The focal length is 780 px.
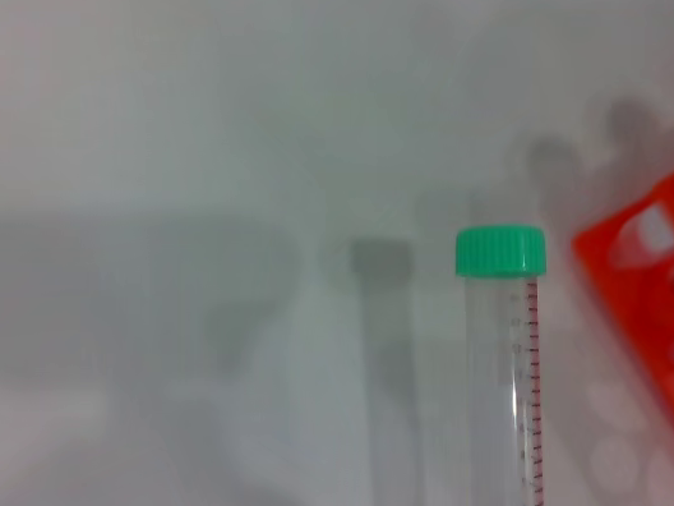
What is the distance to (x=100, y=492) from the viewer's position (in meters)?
0.219

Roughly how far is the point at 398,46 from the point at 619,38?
0.285ft

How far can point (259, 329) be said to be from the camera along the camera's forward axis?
240 millimetres

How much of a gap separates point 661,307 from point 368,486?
0.107 meters

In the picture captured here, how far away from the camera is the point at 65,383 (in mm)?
224

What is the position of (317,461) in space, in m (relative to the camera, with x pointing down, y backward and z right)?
(0.063, -0.233, -0.006)

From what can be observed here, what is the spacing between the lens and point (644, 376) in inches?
10.35

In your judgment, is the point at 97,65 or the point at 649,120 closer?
the point at 97,65

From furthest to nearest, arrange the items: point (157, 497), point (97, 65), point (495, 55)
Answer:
point (495, 55), point (97, 65), point (157, 497)

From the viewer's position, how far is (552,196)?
0.275 meters

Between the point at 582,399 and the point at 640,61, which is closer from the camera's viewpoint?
the point at 582,399

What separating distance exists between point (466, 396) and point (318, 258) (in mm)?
64

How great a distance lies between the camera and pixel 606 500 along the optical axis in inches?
9.82

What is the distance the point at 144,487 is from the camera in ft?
0.727

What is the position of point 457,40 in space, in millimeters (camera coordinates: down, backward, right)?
(-77, -283, 43)

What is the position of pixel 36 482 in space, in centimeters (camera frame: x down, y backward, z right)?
(6.4, -21.6, -8.4)

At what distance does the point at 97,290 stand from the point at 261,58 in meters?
0.096

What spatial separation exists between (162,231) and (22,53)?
0.074 m

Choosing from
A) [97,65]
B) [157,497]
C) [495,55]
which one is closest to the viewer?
[157,497]

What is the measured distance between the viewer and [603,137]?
28.6cm

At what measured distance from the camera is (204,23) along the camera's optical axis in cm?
26.4

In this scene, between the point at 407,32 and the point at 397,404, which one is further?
the point at 407,32

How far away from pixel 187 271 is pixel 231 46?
8.0 cm
